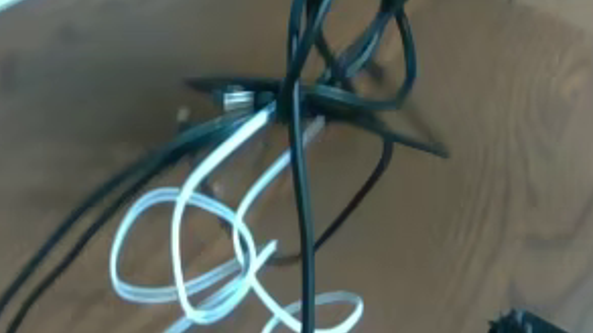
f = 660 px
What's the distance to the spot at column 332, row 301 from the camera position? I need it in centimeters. 49.8 centimeters from the camera.
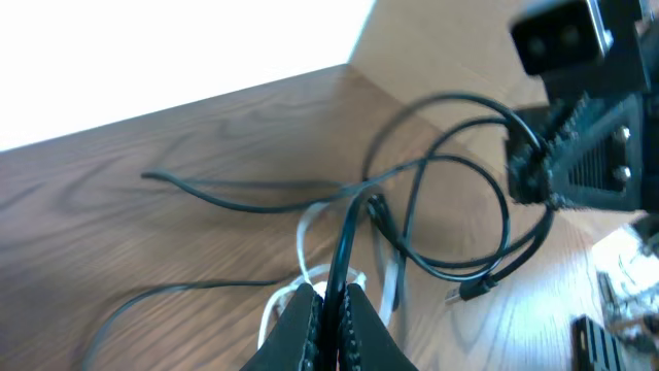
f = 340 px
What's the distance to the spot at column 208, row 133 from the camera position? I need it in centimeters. 53.4 centimeters from the camera.
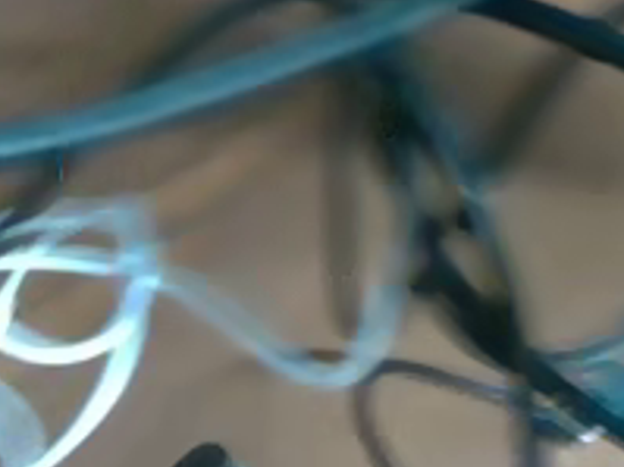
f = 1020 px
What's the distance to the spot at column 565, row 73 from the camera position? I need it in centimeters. 54.0 centimeters from the camera.
